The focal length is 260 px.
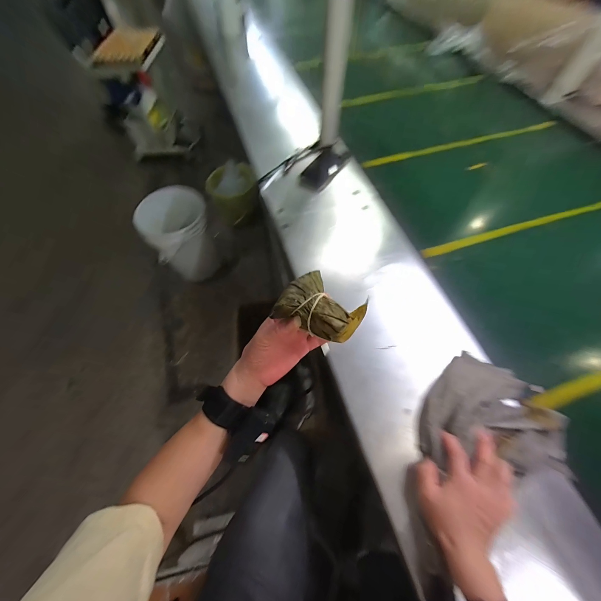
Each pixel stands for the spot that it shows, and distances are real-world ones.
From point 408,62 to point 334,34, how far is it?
1112 mm

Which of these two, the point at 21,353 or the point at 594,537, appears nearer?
the point at 594,537

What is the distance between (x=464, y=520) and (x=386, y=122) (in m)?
1.370

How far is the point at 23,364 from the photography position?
0.988 meters

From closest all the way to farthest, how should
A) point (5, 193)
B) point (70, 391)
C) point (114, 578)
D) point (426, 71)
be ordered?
point (114, 578)
point (5, 193)
point (70, 391)
point (426, 71)

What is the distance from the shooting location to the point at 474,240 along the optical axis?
0.610 meters

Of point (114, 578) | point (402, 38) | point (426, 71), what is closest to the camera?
point (114, 578)

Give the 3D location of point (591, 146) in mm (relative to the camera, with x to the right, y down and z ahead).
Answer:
(935, -496, 821)

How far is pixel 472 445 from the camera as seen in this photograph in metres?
0.365

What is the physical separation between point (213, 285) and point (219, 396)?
112.0cm

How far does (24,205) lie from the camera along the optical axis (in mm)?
655

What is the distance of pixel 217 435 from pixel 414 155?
94.7 cm

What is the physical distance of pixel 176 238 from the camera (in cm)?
112.3

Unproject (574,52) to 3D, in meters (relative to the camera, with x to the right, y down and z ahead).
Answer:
(0.846, -0.765, 0.787)

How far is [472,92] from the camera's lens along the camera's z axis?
101.7 centimetres

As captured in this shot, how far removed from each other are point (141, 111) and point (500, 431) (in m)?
2.434

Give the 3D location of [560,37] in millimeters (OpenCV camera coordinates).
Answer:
(804, -814, 791)

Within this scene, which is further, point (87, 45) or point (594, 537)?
point (87, 45)

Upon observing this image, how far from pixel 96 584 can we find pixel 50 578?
34 millimetres

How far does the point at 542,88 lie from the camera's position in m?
0.877

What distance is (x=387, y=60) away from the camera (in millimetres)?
1348

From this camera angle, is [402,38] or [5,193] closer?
[5,193]

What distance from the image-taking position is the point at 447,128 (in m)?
1.103
